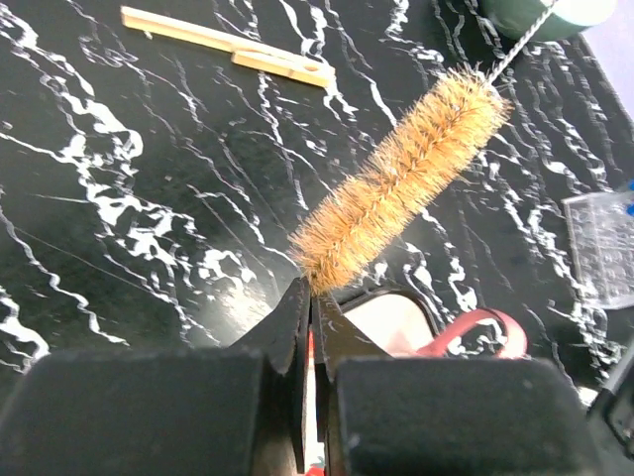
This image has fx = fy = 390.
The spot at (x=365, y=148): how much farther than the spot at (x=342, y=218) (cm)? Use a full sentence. Along the optical axis, the spot at (x=365, y=148) is offset behind the spot at (x=342, y=218) by 25.0 cm.
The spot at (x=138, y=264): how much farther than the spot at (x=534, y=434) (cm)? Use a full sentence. Along the optical axis, the spot at (x=138, y=264) is offset behind the spot at (x=534, y=434) by 25.7 cm.
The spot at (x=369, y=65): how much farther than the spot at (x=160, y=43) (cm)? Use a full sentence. Along the optical axis, the spot at (x=369, y=65) is offset behind the spot at (x=160, y=43) by 7.3 cm.
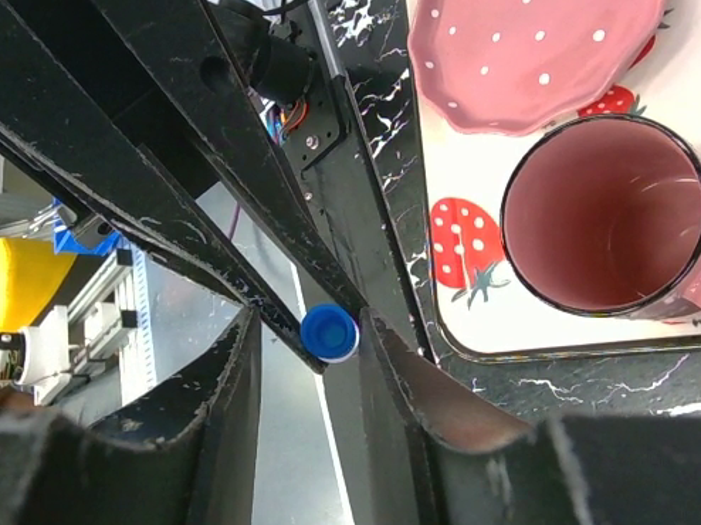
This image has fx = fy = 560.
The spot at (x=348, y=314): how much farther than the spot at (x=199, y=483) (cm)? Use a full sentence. Along the optical axis, the spot at (x=348, y=314) is offset behind the spot at (x=199, y=483) by 8.6 cm.
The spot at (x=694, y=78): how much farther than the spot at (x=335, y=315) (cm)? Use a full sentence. Along the optical axis, the spot at (x=694, y=78) is offset behind the spot at (x=335, y=315) by 18.1 cm.
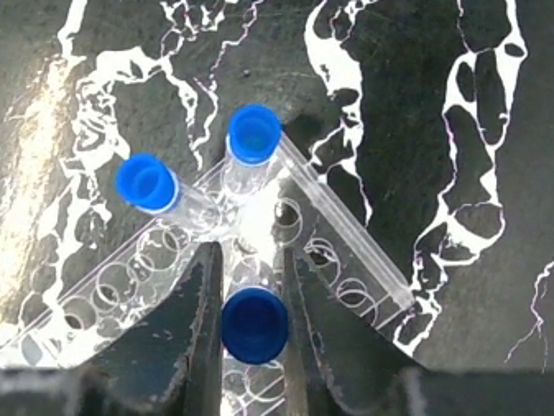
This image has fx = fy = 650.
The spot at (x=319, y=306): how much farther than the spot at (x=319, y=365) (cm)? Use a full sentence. Along the optical axis, the spot at (x=319, y=306) is offset behind the spot at (x=319, y=365) by 2.3 cm.
